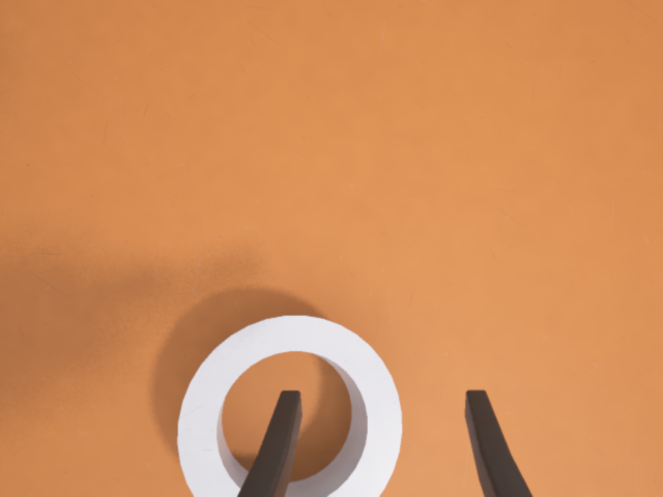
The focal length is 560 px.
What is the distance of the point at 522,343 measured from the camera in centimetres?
35.5

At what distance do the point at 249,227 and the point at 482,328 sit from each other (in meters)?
0.161

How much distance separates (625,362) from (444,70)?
0.233 metres

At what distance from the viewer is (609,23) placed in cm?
40.3

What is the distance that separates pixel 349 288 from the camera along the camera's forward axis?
13.59 inches

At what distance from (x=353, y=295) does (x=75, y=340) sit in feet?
0.526

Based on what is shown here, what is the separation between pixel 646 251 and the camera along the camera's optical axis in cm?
37.8

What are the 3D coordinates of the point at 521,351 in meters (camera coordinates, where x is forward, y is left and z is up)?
(0.354, -0.124, -0.067)

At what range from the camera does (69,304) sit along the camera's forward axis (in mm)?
322

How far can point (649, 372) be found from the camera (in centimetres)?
36.4

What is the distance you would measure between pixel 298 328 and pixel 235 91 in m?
0.161

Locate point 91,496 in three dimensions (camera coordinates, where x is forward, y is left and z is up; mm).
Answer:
(308, 129, -134)

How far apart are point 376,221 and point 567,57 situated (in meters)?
0.191

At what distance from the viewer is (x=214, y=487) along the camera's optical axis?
0.272 m

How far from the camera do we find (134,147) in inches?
13.40

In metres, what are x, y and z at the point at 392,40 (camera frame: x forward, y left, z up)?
(0.375, -0.041, 0.141)

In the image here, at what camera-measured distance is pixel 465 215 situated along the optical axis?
0.363 metres
